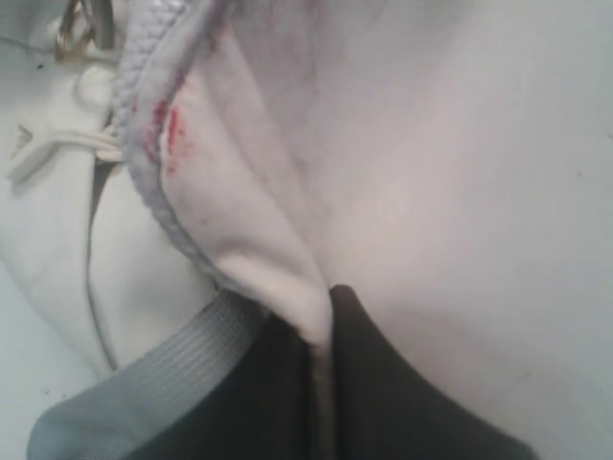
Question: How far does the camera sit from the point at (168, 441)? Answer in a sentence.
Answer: Relative to the camera, the point at (168, 441) sits at a depth of 6.1 centimeters.

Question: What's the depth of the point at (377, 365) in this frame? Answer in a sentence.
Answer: Relative to the camera, the point at (377, 365) sits at a depth of 8.2 centimeters.

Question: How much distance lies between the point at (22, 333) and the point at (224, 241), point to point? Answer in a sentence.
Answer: The estimated distance from the point at (224, 241) to the point at (22, 333) is 13.8 centimeters.

